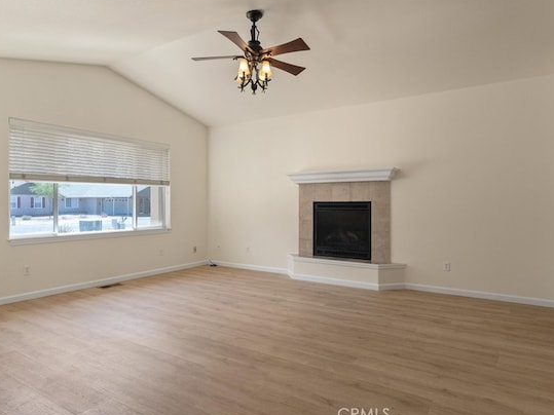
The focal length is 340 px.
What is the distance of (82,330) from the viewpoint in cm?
340

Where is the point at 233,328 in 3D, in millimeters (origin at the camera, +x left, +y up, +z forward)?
(425, -1198, 3400)

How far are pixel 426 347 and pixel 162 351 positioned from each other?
2.23m

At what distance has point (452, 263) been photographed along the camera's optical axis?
15.1 ft

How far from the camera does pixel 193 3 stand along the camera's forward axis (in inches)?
132

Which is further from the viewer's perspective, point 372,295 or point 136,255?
point 136,255

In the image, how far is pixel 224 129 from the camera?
679 cm

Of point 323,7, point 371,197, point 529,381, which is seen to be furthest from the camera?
point 371,197

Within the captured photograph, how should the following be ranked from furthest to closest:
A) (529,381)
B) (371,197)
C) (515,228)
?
(371,197) > (515,228) > (529,381)

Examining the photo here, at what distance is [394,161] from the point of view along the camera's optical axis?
5.01 meters

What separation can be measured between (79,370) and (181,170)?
4.38 m

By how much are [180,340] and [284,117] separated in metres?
4.17

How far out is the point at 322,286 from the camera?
203 inches

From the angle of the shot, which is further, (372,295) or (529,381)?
(372,295)

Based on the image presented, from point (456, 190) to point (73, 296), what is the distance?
5.36 metres

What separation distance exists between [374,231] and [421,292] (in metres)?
1.07

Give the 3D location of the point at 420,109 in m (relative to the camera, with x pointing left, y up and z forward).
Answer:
(-2.06, 1.40, 4.78)

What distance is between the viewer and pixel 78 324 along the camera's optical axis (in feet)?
11.7

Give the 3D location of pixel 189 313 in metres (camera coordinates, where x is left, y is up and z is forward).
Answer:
(0.98, -1.20, 3.87)

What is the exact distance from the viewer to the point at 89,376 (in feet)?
8.15

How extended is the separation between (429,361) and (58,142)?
5.22 meters

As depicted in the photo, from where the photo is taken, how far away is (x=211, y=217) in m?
7.00

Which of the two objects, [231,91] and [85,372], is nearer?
[85,372]
